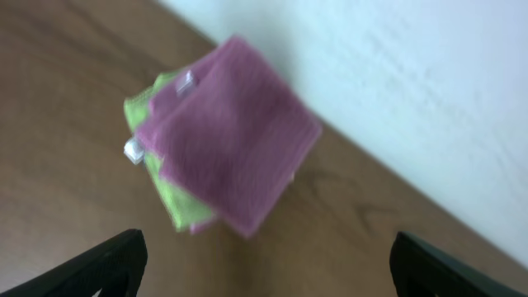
<question>For a two-finger grasp, how wide is the purple top cloth at (227,137) (centimetres)?</question>
<answer>15.2cm.</answer>
<question>Report the depth value at the green cloth at (179,203). (in centimetres)</question>
<answer>26.9cm.</answer>
